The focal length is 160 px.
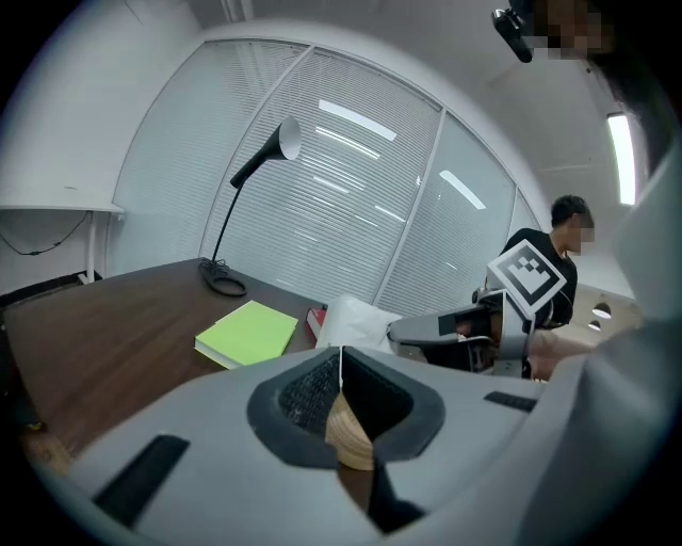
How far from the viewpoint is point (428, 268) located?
0.976 meters

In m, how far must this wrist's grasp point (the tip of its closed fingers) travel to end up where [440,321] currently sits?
0.096

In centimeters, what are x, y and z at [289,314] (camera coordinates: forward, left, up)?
(54.5, 18.2, -15.5)

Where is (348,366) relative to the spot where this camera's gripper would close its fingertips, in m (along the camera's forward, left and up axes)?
(-0.018, 0.003, -0.007)

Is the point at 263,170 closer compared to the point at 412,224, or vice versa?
the point at 263,170

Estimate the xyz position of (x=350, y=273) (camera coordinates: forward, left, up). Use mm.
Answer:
(888, -53, -17)

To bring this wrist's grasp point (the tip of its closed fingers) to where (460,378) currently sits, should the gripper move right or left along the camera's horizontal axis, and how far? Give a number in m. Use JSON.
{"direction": "right", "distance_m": 0.044}

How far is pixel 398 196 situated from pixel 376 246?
326 mm

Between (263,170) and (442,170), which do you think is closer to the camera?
(263,170)

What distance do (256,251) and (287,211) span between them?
26.0cm

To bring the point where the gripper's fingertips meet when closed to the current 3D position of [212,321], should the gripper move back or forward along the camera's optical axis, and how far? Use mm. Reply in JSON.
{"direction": "forward", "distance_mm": 216}

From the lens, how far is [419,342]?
143mm

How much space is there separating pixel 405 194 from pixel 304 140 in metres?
0.651

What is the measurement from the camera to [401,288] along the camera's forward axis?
37.97 inches

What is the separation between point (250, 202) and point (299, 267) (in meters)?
0.430

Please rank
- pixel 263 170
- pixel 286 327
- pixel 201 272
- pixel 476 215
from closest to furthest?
pixel 286 327, pixel 201 272, pixel 263 170, pixel 476 215

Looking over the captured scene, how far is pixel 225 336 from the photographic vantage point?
27.1 centimetres

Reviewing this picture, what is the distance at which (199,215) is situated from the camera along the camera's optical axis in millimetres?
701

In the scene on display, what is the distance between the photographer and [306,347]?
0.406 metres

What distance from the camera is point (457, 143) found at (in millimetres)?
864

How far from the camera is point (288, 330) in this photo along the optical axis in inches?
15.62

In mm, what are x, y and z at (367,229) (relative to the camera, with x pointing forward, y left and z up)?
(863, -146, 224)

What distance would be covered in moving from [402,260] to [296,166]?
79.5 cm

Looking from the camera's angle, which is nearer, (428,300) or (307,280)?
(307,280)

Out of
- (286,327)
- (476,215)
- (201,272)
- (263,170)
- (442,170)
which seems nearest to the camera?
(286,327)

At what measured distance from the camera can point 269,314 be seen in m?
0.432

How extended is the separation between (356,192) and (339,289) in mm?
542
